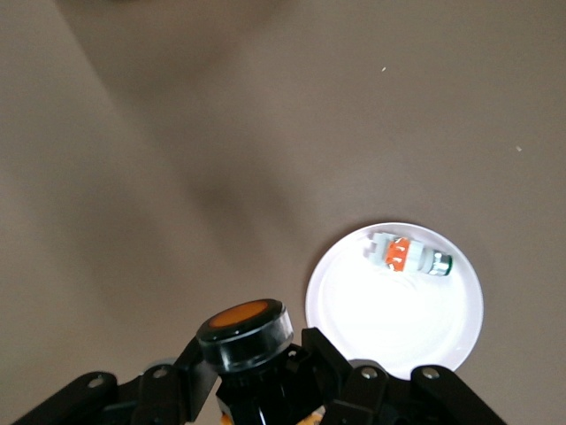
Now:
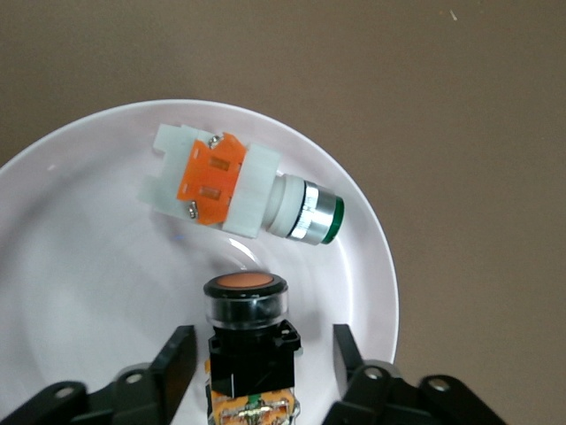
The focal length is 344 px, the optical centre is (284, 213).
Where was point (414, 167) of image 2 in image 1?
[493, 233]
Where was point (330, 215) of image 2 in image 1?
[446, 264]
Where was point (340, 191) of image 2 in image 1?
[451, 252]
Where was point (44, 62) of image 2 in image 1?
[327, 209]
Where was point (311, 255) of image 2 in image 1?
[439, 280]
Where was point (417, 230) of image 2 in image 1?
[496, 264]
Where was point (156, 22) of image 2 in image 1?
[365, 185]
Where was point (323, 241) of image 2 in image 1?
[444, 275]
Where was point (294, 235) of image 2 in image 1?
[430, 273]
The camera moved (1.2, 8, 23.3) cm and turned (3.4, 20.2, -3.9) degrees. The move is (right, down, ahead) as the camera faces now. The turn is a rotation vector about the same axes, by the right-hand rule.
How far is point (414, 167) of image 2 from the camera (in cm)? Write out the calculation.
Match in image 1: (493, 233)
Lens distortion: small
Corrected for the turn = (493, 233) rotated by (-3.4, -20.2, 3.9) degrees = (350, 258)
Disparity in y = 258 - 167 = 91 px
Pixels from centre = 258 - 213 = 45 px
Depth = (focal length · move down - pixels from centre · move ahead) / disparity = (344 · 8 - 45 · 23.3) / 91 = (2752 - 1048.5) / 91 = 1703.5 / 91 = 18.7 cm
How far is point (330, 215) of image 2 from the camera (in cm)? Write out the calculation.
Match in image 1: (446, 264)
Lens distortion: small
Corrected for the turn = (446, 264) rotated by (-3.4, -20.2, 3.9) degrees = (311, 286)
Disparity in y = 286 - 215 = 71 px
Pixels from centre = 286 - 213 = 73 px
Depth = (focal length · move down - pixels from centre · move ahead) / disparity = (344 · 8 - 73 · 23.3) / 71 = (2752 - 1700.9) / 71 = 1051.1 / 71 = 14.8 cm
